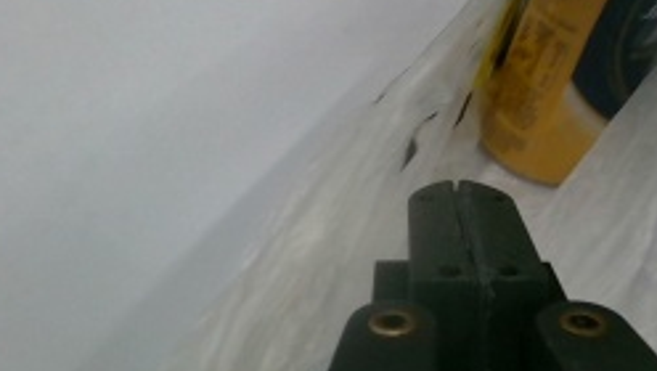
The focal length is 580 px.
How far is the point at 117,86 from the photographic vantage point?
0.816 ft

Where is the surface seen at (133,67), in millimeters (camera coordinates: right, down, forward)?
(-81, -50, 256)

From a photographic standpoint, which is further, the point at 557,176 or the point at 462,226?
the point at 557,176

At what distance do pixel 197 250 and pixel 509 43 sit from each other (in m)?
0.129

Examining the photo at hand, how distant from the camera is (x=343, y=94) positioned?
0.250 metres

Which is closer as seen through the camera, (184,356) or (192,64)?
(184,356)

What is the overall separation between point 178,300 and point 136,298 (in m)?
0.013

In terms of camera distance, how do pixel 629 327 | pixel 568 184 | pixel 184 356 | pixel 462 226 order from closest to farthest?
pixel 629 327 < pixel 462 226 < pixel 184 356 < pixel 568 184

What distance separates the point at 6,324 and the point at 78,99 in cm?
9.7

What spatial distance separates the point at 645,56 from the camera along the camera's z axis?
0.170 m

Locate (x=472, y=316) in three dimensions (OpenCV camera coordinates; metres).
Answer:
(0.020, 0.018, 0.078)

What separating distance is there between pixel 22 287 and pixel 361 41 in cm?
17.0

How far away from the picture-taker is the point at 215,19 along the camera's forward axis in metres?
0.279

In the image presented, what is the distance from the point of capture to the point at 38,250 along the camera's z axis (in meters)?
0.199

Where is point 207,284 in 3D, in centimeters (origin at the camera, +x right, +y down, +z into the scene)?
(-3.8, 3.2, 19.1)

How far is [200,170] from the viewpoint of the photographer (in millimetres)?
221

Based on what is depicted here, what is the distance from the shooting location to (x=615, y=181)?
220 mm

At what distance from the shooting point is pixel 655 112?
24.5cm

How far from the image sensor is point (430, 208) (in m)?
0.100

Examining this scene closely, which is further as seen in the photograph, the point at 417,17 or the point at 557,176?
the point at 417,17

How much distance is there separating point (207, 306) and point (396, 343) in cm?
12.8

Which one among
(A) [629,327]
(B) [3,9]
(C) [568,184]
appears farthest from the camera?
(B) [3,9]

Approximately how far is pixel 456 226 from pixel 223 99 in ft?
0.561
